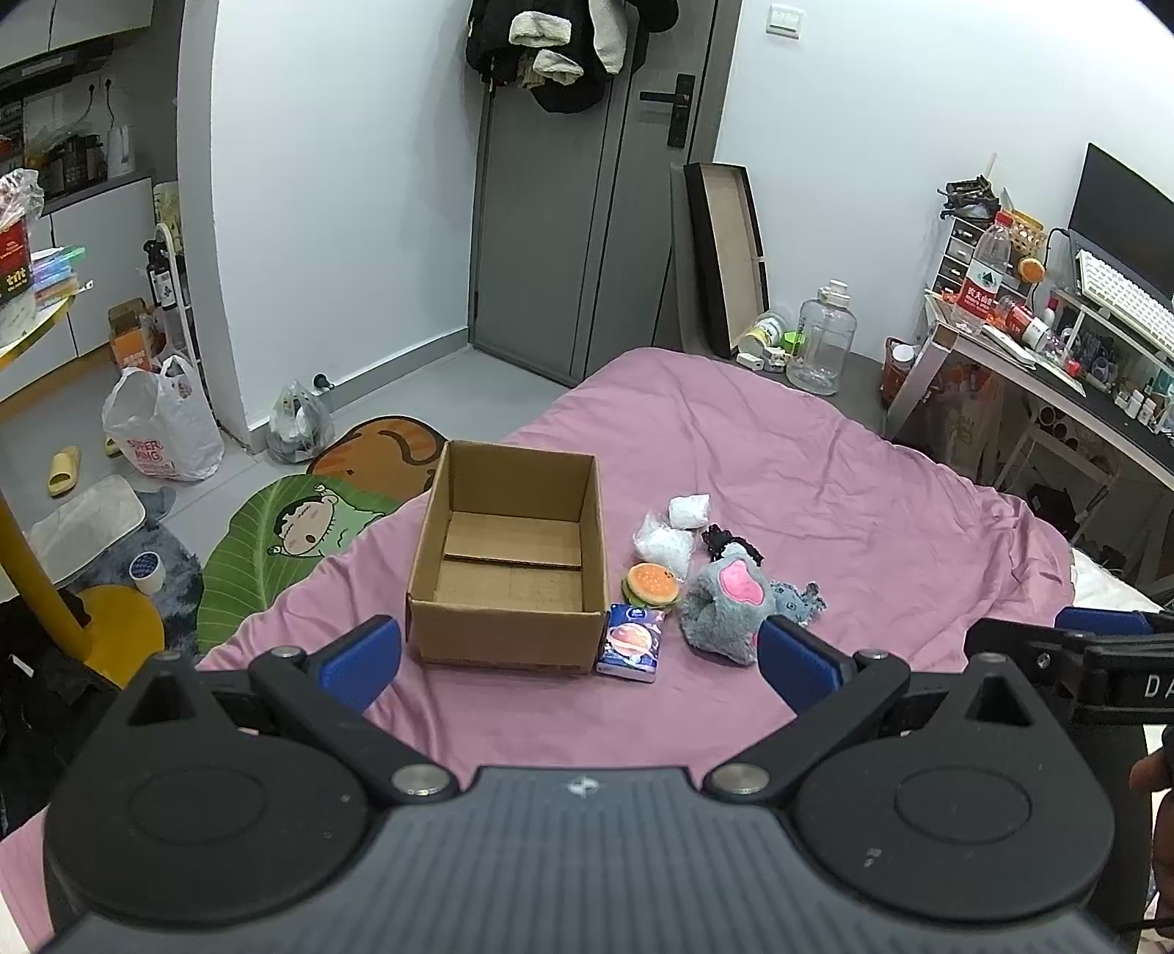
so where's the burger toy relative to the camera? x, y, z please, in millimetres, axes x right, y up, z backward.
(64, -92, -510)
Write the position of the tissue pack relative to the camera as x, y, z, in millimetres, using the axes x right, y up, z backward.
(43, -134, -464)
